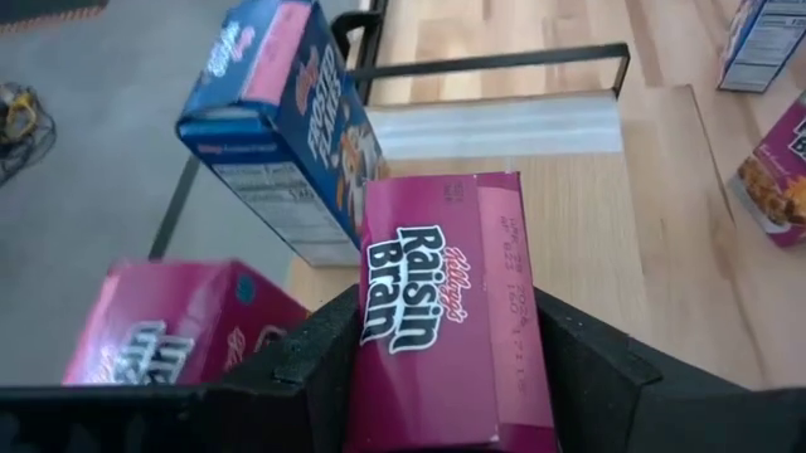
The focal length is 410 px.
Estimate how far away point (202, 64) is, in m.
2.132
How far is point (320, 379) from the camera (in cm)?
6.4
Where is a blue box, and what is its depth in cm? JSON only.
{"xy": [768, 25], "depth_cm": 34.8}
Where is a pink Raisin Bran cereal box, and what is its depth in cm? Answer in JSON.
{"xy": [451, 384], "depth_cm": 7.2}
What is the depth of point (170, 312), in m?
0.103
